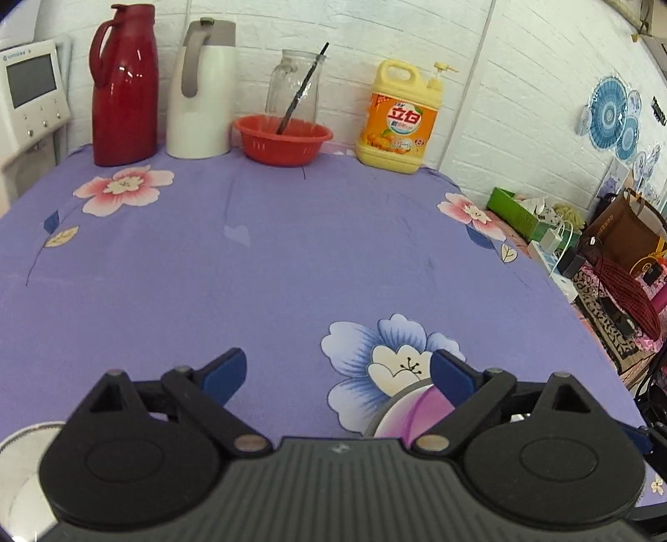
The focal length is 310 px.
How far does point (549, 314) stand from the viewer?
1.157 feet

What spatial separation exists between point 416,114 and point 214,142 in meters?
0.393

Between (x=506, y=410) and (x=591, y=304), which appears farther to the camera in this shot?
(x=591, y=304)

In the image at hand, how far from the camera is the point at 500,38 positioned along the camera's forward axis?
54.3cm

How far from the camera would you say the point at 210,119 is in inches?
17.47

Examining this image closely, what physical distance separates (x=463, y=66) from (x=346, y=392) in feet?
2.523

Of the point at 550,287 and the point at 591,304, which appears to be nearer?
the point at 550,287

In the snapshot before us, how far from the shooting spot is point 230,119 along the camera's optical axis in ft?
1.601

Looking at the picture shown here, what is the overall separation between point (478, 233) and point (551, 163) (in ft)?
2.273

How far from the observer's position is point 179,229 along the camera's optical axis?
0.310m

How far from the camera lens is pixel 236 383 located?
0.122 metres

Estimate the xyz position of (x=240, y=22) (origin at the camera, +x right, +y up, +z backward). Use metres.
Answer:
(-0.209, 0.512, -0.440)

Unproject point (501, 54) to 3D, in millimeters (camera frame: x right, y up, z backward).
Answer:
(408, 578, -574)

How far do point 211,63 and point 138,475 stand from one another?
0.541 m

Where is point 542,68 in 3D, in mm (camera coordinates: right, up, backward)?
(570, 601, -605)

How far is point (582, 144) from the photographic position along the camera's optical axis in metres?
0.804

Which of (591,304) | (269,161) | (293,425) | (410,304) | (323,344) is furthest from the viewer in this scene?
(591,304)

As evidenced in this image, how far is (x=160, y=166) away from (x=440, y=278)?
0.464 metres

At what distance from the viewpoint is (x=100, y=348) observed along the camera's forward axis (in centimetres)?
17.8

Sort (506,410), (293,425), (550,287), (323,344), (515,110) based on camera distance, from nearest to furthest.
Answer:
1. (506,410)
2. (293,425)
3. (323,344)
4. (550,287)
5. (515,110)

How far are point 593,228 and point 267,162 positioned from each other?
1058 millimetres

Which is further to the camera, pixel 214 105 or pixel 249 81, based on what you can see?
pixel 249 81

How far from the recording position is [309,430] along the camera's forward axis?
184mm
